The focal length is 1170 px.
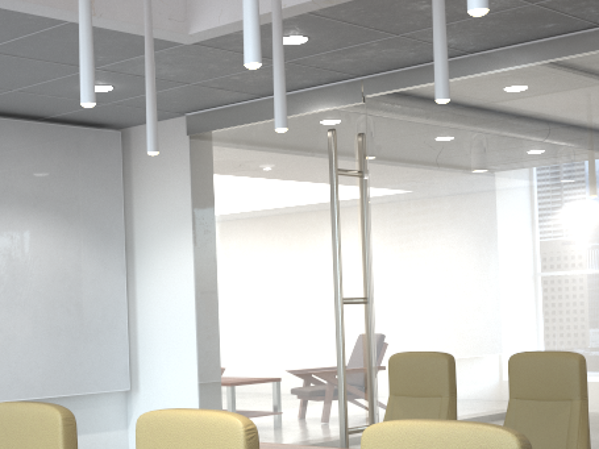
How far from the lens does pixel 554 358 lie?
20.8 ft

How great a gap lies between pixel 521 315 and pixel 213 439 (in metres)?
5.62

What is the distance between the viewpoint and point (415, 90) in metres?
9.11

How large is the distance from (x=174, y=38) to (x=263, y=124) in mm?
2456

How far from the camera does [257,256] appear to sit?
1009 centimetres

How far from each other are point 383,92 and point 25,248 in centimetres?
340

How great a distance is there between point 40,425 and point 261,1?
13.6 feet

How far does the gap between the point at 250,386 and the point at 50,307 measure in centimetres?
193

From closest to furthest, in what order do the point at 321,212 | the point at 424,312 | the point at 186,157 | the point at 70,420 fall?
the point at 70,420 < the point at 424,312 < the point at 321,212 < the point at 186,157

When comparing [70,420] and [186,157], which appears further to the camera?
[186,157]

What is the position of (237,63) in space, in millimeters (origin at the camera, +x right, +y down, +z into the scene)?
(-460, -1181, 8658)

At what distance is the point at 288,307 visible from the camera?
9.85 meters

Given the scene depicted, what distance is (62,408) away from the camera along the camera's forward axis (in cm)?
362

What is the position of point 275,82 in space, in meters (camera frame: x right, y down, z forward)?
(-0.13, -0.75, 6.24)

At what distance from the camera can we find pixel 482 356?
8650 mm

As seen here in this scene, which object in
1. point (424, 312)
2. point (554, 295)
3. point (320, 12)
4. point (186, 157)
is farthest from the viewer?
point (186, 157)

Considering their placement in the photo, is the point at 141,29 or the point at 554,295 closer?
the point at 141,29

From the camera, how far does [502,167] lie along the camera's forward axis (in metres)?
8.60

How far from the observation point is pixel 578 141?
8.24 m

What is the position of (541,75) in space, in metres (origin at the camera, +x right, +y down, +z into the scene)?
(1.69, -1.04, 8.43)

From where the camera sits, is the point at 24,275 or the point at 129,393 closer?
the point at 24,275

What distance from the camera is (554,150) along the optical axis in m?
8.35

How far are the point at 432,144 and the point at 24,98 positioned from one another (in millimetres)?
3331
